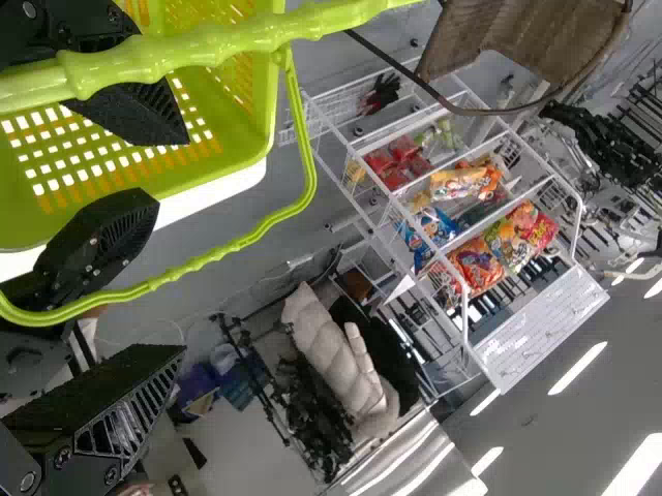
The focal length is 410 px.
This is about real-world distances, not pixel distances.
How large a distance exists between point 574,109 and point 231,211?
341.6cm

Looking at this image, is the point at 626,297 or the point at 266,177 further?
the point at 626,297

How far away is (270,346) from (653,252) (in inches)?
115.70

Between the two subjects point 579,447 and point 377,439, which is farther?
point 579,447

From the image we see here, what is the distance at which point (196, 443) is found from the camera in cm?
412.6

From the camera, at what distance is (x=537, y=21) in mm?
1462

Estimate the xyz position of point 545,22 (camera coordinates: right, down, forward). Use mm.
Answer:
(776, -802, 1449)

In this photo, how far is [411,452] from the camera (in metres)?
3.468

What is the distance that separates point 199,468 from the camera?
3.938m

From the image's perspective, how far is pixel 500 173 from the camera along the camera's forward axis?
1.774m

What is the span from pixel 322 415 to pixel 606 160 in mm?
3267

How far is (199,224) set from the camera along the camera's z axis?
7.315 feet

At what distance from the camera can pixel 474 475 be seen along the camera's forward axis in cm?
349.8

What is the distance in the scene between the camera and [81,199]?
1.168 feet

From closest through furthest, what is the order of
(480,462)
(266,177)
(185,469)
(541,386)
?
1. (266,177)
2. (185,469)
3. (480,462)
4. (541,386)

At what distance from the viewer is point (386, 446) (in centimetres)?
344.6

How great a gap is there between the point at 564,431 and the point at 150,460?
4.311 meters

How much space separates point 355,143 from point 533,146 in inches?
133.85

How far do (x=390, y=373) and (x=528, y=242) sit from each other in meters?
1.861

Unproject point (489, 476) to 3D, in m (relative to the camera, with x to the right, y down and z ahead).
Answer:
(1.888, 2.761, 4.763)

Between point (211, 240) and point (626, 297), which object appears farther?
point (626, 297)

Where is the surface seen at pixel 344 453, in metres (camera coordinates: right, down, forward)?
(0.108, 1.534, 2.960)

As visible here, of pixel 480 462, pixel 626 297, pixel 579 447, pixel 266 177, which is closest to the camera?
pixel 266 177
